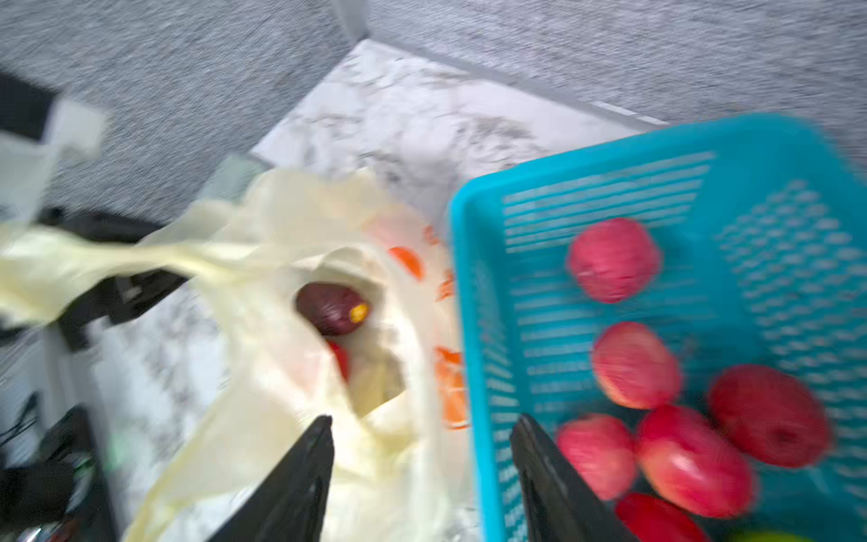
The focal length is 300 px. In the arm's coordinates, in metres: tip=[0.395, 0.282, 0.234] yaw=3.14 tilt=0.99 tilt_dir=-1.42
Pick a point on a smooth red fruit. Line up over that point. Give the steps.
Smooth red fruit: pixel (615, 256)
Spot straight below the gripper: (468, 443)
Gap right in the image ≈ 0.128 m
Gap up in the image ≈ 0.127 m
Image right, in the arm's axes = (cos(yaw), sin(yaw)) = (cos(3.14), sin(3.14)) = (-1.000, 0.002)
Image up, in the arm's axes = (-sin(yaw), cos(yaw)) = (-0.002, -1.000)
Move = gap right × image right + gap up × image up = 0.128 × (-1.000, 0.002) + 0.127 × (-0.002, -1.000) = (-0.128, -0.127) m
Goal = tip + move = (0.395, 0.282) + (-0.128, -0.127) = (0.267, 0.155) m
Distance to move = √((-0.128)² + (-0.127)²) = 0.180 m
Lined up before moving (within 0.02 m)? 0.180 ≥ 0.02, so no
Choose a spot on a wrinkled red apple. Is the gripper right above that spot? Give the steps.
Wrinkled red apple: pixel (693, 467)
Spot straight below the gripper: (468, 443)
Gap right in the image ≈ 0.137 m
Gap up in the image ≈ -0.013 m
Image right, in the arm's axes = (cos(yaw), sin(yaw)) = (cos(3.14), sin(3.14)) = (-1.000, 0.002)
Image up, in the arm's axes = (-sin(yaw), cos(yaw)) = (-0.002, -1.000)
Move = gap right × image right + gap up × image up = 0.137 × (-1.000, 0.002) + (-0.013) × (-0.002, -1.000) = (-0.137, 0.013) m
Goal = tip + move = (0.395, 0.282) + (-0.137, 0.013) = (0.258, 0.295) m
Distance to move = √((-0.137)² + 0.013²) = 0.138 m
Lined up (within 0.02 m)? 0.138 ≥ 0.02, so no
